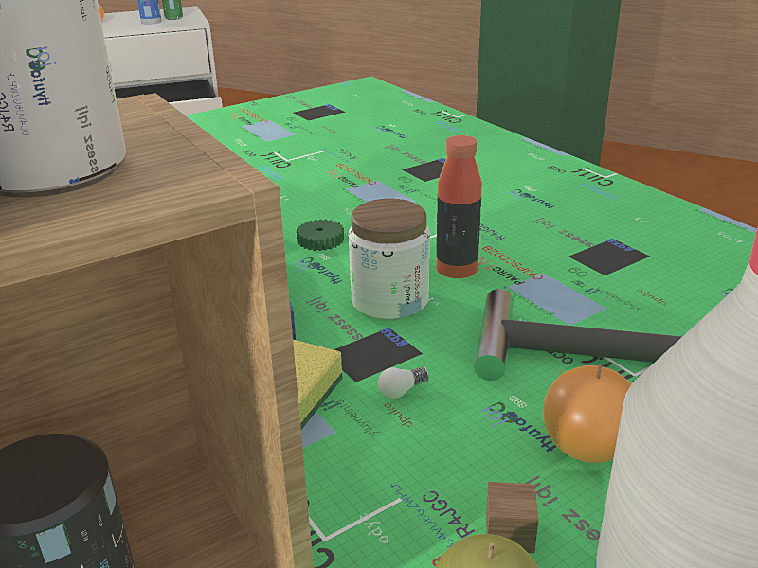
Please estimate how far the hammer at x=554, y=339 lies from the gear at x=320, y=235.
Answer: About 0.311 metres
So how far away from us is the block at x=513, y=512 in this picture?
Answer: About 0.504 metres
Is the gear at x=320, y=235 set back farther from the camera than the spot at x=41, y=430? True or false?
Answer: True
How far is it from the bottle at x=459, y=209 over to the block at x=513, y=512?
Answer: About 0.356 metres
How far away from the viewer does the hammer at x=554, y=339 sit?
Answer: About 0.691 metres
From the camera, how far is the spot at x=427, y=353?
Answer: About 0.709 metres
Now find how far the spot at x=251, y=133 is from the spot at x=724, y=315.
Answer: About 1.050 metres
